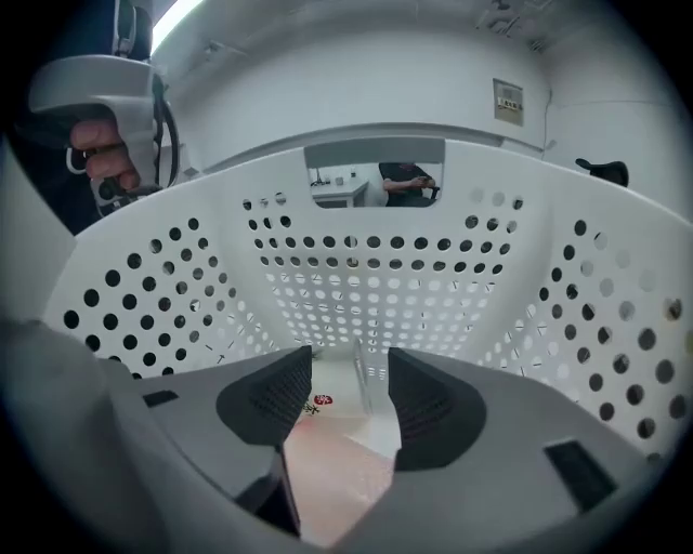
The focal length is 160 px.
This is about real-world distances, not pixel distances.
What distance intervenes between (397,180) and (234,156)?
2625mm

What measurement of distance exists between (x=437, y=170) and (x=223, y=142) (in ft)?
11.020

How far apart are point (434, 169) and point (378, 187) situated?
0.811 m

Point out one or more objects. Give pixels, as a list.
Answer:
- basket wall [369, 269]
- cup [337, 453]

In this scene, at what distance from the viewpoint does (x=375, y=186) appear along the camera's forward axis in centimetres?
215.3

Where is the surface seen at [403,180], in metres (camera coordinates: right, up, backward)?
(0.599, 1.039, -1.653)

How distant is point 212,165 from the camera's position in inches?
83.13

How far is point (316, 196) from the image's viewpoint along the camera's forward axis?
1.424 meters

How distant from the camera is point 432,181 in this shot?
156.3 centimetres

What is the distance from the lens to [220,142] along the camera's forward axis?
1.858 meters

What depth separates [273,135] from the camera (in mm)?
1815

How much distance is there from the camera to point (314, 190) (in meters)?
1.704

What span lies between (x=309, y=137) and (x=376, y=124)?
2.969 ft

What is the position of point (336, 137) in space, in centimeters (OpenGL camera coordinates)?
(-18.3, 176.9, -179.2)

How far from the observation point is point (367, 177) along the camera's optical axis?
2.096 metres
